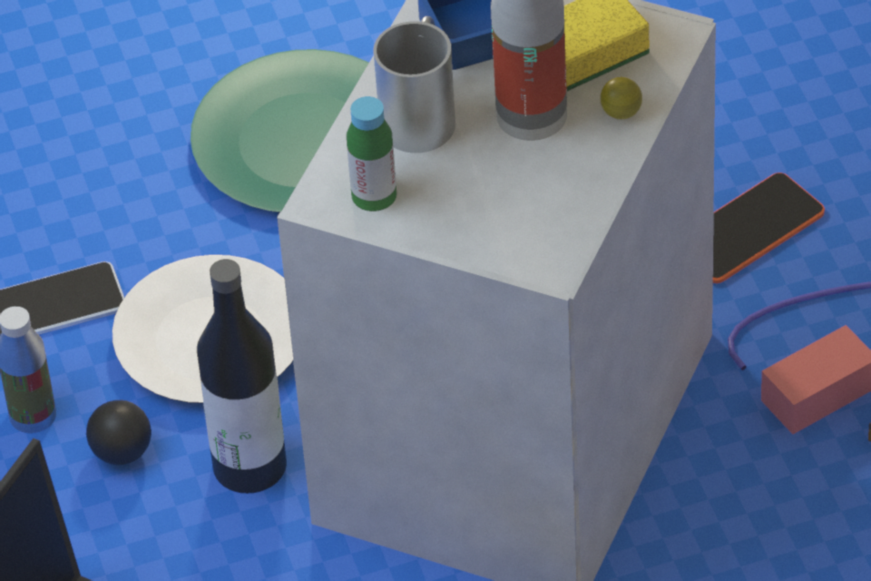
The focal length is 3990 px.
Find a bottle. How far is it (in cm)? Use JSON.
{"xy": [370, 156], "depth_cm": 362.2}
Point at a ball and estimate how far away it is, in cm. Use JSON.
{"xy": [118, 432], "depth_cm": 403.9}
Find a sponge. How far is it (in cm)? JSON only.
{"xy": [601, 38], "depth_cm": 375.5}
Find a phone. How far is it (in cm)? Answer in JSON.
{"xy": [759, 222], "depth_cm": 425.5}
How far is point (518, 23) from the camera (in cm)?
361.6
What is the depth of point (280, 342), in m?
4.170
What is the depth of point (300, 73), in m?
4.426
